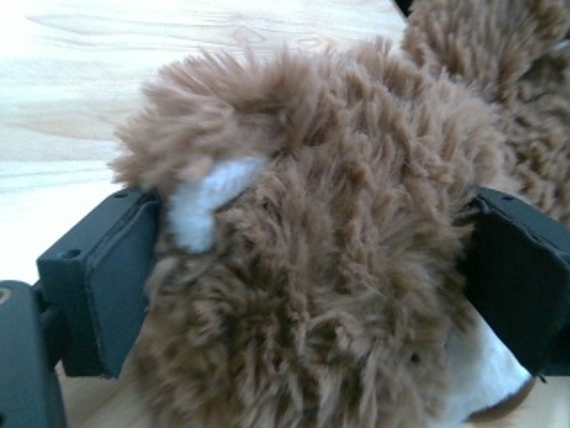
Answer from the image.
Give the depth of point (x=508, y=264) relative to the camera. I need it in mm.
About 83 millimetres from the camera.
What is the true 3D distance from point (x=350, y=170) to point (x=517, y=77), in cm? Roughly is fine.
It comes to 7 centimetres.
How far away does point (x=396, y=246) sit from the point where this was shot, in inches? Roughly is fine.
I'd say 4 inches.
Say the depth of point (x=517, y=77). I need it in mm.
Its depth is about 113 millimetres.
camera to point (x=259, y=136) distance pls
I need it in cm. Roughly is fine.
About 9 centimetres from the camera.
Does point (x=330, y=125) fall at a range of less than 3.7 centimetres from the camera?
no
